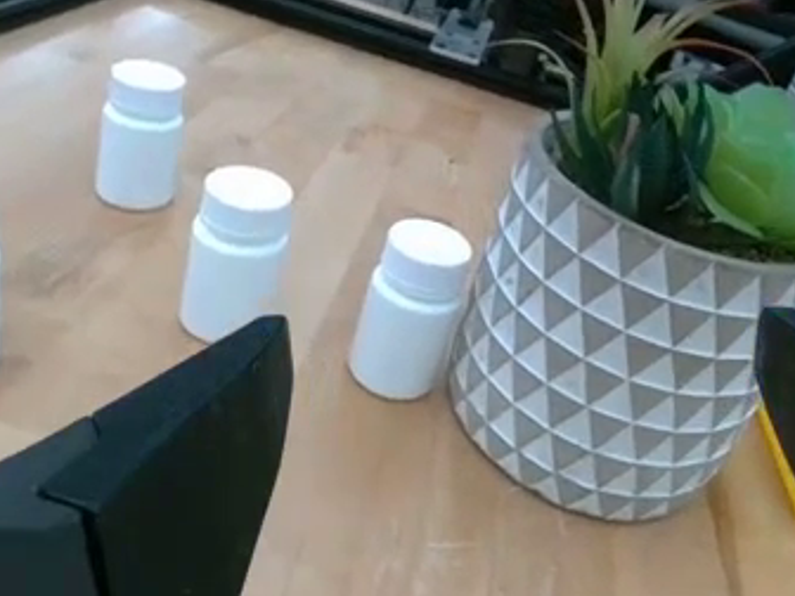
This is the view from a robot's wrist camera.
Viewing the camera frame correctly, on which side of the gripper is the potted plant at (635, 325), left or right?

Right

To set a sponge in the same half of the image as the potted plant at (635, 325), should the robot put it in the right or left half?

Right

